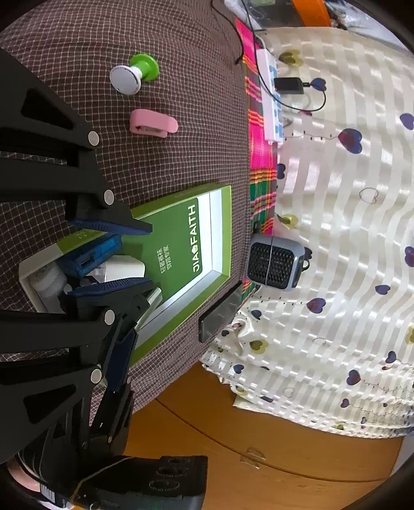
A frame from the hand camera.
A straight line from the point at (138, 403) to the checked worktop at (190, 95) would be 48.2 centimetres long.
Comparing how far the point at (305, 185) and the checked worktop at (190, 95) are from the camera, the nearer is the checked worktop at (190, 95).
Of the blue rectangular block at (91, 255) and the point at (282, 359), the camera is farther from the point at (282, 359).
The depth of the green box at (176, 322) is 23.7 centimetres.
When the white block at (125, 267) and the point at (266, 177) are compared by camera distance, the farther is the point at (266, 177).
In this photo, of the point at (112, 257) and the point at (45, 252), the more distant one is the point at (112, 257).
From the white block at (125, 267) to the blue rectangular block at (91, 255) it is 3.3 centimetres.
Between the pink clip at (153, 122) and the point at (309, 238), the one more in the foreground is the pink clip at (153, 122).
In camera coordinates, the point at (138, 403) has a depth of 26.7 centimetres.
